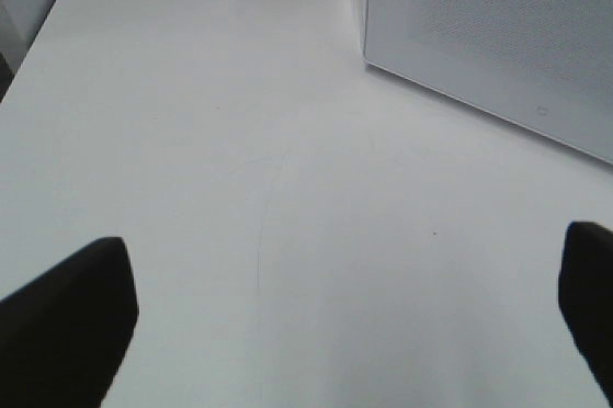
Forward distance along the tool axis, fingertips to the microwave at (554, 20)?
1. 53 cm
2. 29 cm
2.
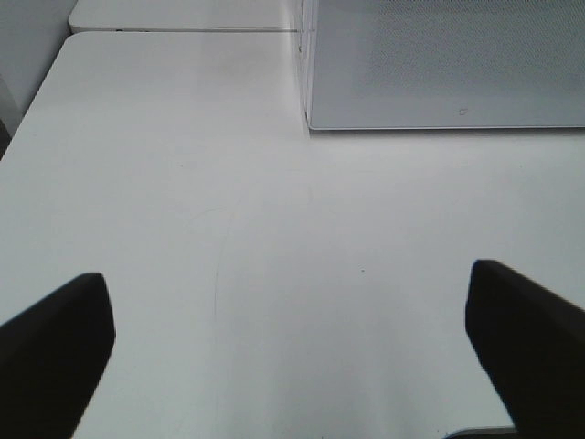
Forward distance along the tool axis, fingertips to the microwave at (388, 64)?
1. 11 cm
2. 17 cm
3. 38 cm
4. 25 cm
3.
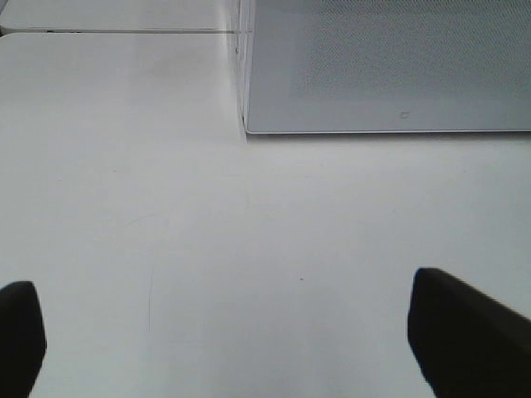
Forward distance along the tool axis, fingertips to the microwave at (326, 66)?
1. 38 cm
2. 13 cm
3. 22 cm
1.
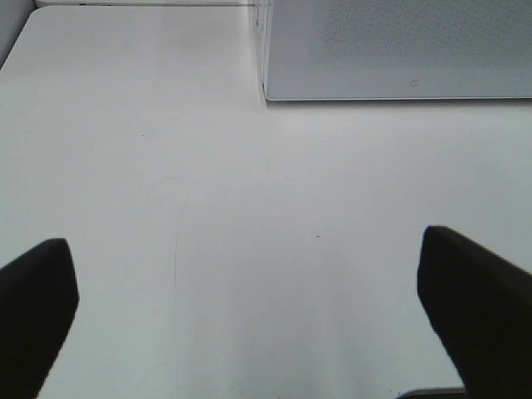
Forward distance along the tool axis, fingertips to the microwave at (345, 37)?
1. 64 cm
2. 184 cm
3. 38 cm
4. 109 cm
3.
